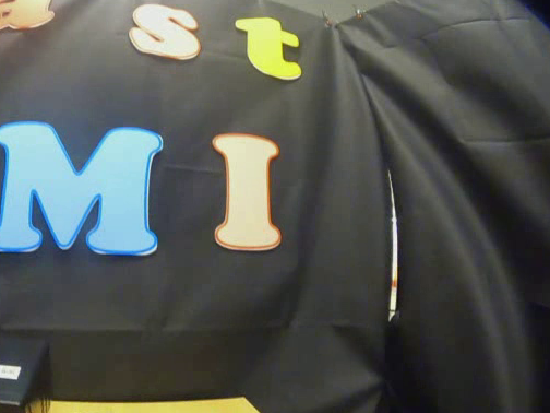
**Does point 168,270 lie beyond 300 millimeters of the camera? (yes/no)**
Yes

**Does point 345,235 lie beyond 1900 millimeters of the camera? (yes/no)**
No

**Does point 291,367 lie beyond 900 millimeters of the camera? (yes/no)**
No

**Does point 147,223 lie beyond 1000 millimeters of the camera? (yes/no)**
No

